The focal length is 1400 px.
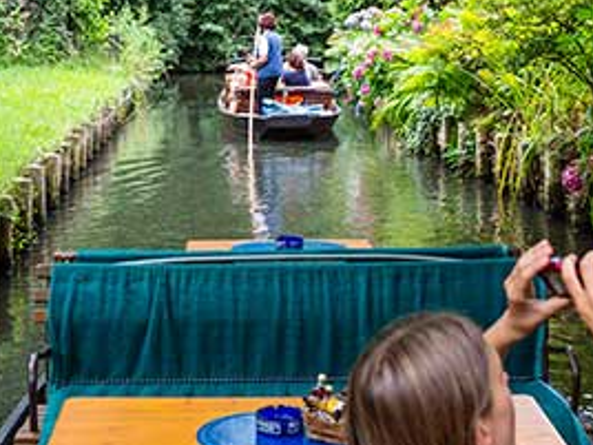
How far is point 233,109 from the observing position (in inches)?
1033

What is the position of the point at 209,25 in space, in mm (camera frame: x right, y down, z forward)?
(-3048, -6870, 48386)

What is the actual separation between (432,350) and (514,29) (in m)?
14.0

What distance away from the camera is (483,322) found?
6.67m

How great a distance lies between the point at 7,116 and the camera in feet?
65.1

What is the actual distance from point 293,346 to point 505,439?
14.2ft

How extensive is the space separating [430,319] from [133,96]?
29708mm

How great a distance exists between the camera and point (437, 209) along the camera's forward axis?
56.1ft

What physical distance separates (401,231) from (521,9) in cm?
298

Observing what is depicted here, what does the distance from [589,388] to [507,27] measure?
7835 mm

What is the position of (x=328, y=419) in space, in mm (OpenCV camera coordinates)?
(108, 651, 4692)

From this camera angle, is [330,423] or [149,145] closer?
[330,423]

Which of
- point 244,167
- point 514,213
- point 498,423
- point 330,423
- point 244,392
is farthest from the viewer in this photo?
point 244,167

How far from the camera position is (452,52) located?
2079 centimetres

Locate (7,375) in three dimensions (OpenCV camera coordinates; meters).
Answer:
(-2.00, 1.05, 9.80)

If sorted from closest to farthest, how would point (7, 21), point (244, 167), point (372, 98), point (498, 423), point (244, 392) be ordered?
point (498, 423), point (244, 392), point (244, 167), point (372, 98), point (7, 21)

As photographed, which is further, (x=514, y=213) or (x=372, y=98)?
(x=372, y=98)

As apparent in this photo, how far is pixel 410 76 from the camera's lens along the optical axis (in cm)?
2239

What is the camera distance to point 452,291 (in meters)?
6.65

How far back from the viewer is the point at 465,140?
2034cm

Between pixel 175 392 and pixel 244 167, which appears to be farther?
pixel 244 167

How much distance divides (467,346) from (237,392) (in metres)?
4.35

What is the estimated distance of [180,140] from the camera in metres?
25.0
